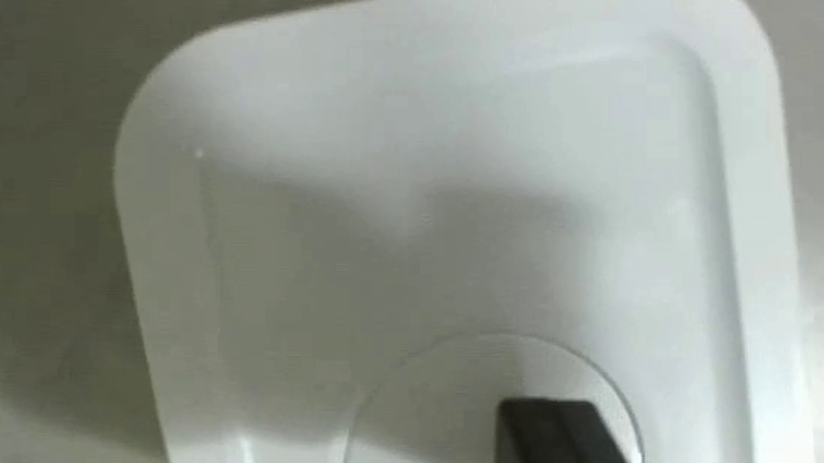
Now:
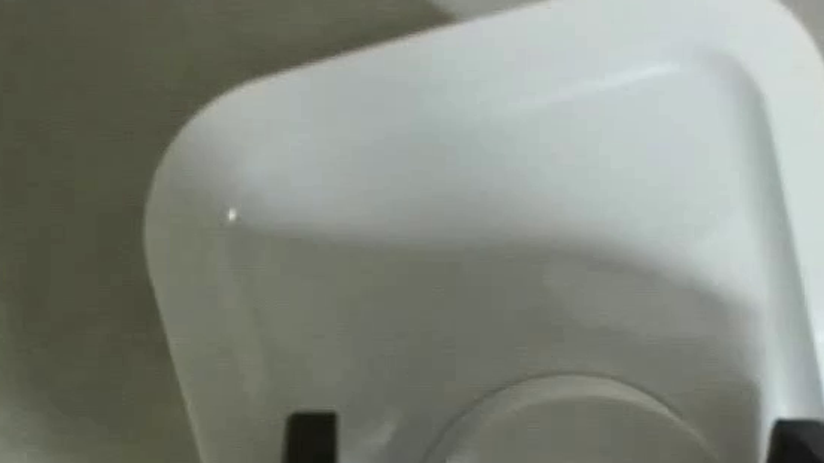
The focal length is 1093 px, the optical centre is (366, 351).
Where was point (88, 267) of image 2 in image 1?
[57, 262]
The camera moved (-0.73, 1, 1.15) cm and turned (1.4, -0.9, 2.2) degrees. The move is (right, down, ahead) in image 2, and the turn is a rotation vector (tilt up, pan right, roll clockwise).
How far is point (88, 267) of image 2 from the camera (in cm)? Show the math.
Same point in image 1: (57, 262)
Lens distortion: small
Without the rotation = (57, 262) rotated by (-1.4, 0.9, -2.2) degrees = (73, 301)
Parallax in y = 301 − 267 = 34 px
Pixels from centre = 301 − 351 = -50 px
Depth = (focal length × move down − pixels from centre × move ahead) ÷ parallax = (1093 × 1 − (-50) × 1.15) ÷ 34 = (1093 − (-57.5)) ÷ 34 = 1150.5 ÷ 34 = 33.8 cm
